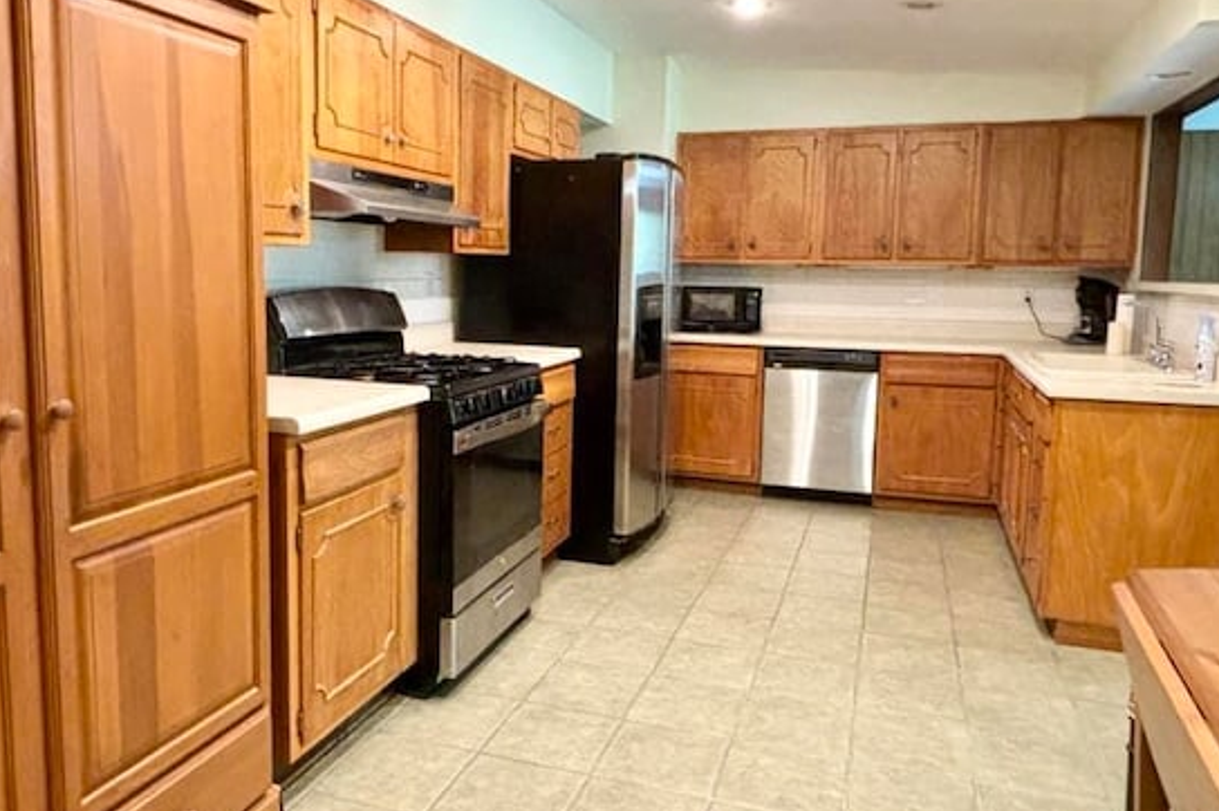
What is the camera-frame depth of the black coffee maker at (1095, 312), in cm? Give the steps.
Edges: (1100, 275), (1087, 341)
Physical span parallel to the image plane ≈ 35.5 cm
Span in pixels = sqrt((1100 - 1087)^2 + (341 - 275)^2) = 67 px
Focal length ≈ 910 px
Distance from the camera = focal length * physical span / span in pixels = 910 * 35.5 / 67 = 482.2 cm
